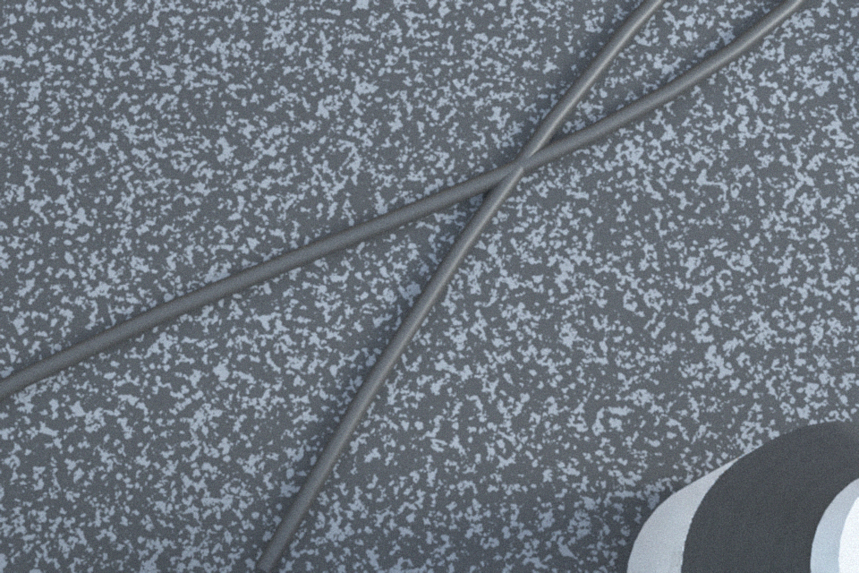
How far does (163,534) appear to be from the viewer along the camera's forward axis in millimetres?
300

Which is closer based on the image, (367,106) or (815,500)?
(815,500)

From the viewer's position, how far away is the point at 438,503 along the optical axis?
30.2 centimetres

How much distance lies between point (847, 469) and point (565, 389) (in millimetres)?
119

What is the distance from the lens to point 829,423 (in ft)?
0.697

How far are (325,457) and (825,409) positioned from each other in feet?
0.381

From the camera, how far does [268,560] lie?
29.5 centimetres

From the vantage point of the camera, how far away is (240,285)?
311 millimetres

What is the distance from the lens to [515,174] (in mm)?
317

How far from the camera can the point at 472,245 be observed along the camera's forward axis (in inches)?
12.38

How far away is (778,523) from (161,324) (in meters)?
0.166

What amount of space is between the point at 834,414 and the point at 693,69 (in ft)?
0.294

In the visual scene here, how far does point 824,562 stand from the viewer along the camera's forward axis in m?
0.175

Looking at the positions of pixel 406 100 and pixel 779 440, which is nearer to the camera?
pixel 779 440

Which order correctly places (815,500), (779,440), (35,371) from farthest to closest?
1. (35,371)
2. (779,440)
3. (815,500)

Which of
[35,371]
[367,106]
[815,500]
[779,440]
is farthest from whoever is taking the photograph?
[367,106]

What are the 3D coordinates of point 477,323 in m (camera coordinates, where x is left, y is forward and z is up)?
(-0.011, 0.312, -0.009)

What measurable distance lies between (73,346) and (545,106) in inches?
4.99

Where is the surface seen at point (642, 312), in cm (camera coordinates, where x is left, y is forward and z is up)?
(-5.0, 31.3, -0.6)

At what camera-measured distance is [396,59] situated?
0.329m

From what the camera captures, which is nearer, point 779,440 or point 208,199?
point 779,440

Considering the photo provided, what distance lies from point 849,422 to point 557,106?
132 millimetres

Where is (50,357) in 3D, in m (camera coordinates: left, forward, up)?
(0.088, 0.306, -0.016)
